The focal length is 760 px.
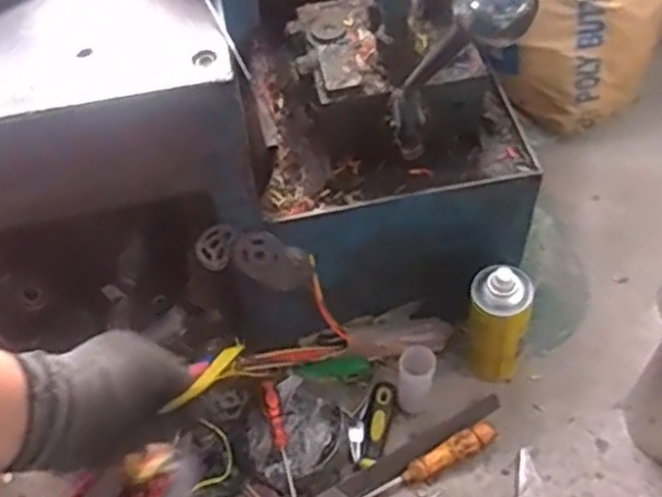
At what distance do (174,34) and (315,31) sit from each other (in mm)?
172

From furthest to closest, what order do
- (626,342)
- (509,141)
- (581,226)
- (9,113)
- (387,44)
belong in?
(581,226) > (626,342) > (509,141) > (387,44) > (9,113)

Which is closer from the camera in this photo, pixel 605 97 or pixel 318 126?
pixel 318 126

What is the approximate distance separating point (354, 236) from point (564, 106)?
0.468m

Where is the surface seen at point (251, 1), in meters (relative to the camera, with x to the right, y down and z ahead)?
(-0.078, -0.241, 0.755)

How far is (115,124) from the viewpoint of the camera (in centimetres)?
62.7

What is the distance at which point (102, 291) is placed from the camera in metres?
0.882

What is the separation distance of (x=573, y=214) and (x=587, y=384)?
0.836ft

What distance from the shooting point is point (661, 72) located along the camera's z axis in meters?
1.210

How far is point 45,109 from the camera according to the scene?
2.003 feet

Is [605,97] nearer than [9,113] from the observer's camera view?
No

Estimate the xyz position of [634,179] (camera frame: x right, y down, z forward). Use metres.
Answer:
(0.416, -0.093, 1.069)

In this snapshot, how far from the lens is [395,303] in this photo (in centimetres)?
90.7

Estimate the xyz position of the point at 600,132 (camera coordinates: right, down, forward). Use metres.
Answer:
(0.389, -0.166, 1.125)

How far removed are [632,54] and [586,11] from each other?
9.8 centimetres

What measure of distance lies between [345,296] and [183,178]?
280 mm

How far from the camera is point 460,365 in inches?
36.50

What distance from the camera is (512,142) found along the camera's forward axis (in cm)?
80.3

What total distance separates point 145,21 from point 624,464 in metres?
0.674

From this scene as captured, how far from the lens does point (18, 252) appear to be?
0.884 metres

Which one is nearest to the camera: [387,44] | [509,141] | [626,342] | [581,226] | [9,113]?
[9,113]

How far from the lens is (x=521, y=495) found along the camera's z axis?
0.801 m

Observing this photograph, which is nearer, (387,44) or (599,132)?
(387,44)
